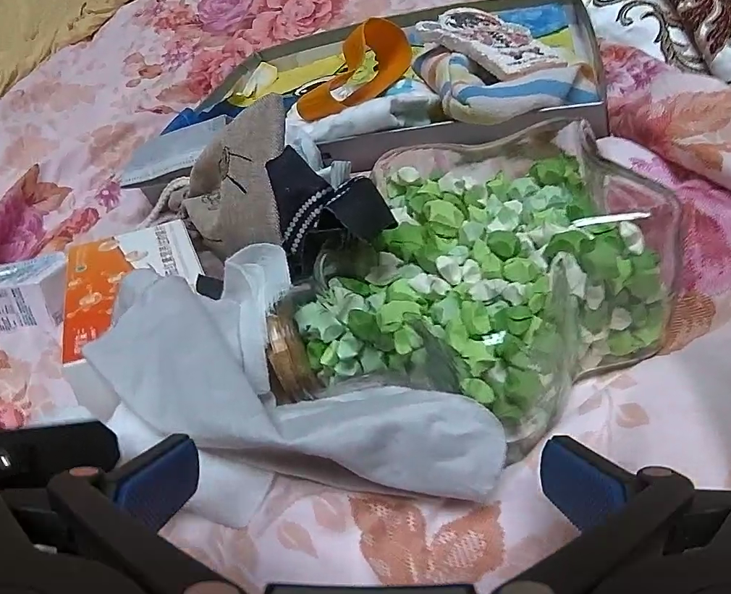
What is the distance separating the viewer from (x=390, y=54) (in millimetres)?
369

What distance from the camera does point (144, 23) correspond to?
68.2 cm

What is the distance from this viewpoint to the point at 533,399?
6.56 inches

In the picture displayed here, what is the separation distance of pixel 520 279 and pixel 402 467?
0.248 ft

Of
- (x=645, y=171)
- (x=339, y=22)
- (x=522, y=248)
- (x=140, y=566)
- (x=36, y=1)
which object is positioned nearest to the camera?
(x=140, y=566)

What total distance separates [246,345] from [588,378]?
0.418 ft

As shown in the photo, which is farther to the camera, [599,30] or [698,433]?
[599,30]

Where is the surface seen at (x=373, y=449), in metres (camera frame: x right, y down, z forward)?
(0.002, 0.045, 0.156)

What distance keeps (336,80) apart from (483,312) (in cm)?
24.3

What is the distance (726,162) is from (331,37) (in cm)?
43.2

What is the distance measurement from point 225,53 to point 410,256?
21.98 inches

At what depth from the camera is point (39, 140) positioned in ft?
1.73

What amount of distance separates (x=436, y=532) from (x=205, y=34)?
711 millimetres

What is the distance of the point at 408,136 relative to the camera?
11.82 inches

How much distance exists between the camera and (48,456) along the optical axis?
115 millimetres

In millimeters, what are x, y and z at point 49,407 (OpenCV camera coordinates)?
(-156, 54, 228)

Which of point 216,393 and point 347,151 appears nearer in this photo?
point 216,393

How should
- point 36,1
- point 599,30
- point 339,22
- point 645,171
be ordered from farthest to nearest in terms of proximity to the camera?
point 36,1, point 339,22, point 599,30, point 645,171

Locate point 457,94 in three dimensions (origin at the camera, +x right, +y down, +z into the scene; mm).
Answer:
(49, -108, 270)

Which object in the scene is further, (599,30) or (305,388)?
(599,30)

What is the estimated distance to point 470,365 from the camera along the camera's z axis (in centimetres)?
16.8

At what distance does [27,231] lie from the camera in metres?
0.42

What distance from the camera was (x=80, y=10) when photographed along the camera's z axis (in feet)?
2.40
